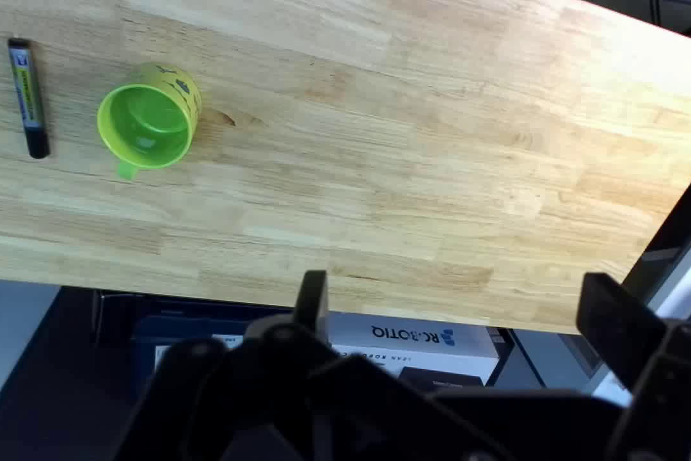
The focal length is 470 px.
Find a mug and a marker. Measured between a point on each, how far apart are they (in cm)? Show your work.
Mug: at (148, 129), depth ≈ 53.5 cm
Marker: at (27, 97), depth ≈ 50.0 cm
Difference across the image ≈ 11.5 cm
Depth difference = 53.5 − 50.0 = 3.5 cm
Straight-line distance = √(difference across the image² + depth difference²) = √(11.5² + 3.5²) = 12.0 cm
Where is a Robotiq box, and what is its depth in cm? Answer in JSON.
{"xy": [411, 336], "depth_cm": 110.0}
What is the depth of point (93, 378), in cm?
118.0
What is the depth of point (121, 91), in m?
0.491
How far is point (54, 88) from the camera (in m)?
0.513
